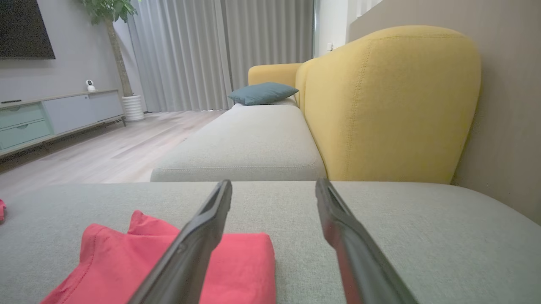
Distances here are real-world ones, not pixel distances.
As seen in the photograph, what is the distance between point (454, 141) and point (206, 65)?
12.365ft

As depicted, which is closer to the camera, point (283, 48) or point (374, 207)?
point (374, 207)

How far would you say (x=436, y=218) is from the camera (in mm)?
311

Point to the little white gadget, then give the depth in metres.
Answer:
(89, 84), 2.562 metres

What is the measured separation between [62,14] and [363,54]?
136.34 inches

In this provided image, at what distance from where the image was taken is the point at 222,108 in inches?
147.55

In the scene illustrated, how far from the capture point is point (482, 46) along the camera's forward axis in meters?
0.458

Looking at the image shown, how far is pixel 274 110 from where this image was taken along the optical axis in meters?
1.308

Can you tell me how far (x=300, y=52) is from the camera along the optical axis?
333.5cm

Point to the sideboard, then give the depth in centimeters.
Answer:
(55, 114), 190.3 centimeters

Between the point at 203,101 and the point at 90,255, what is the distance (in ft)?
12.756

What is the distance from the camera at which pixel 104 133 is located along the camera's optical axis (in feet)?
8.271

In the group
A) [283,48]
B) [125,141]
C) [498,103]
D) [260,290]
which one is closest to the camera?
[260,290]

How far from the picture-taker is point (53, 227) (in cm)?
31.8

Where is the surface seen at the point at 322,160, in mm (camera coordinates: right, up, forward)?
(168, 27, 684)

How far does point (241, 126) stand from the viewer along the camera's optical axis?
926 mm

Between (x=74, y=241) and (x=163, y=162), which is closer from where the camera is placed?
(x=74, y=241)

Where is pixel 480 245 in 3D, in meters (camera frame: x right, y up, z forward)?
(0.270, -0.099, 0.257)

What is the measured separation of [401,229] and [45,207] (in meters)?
0.632
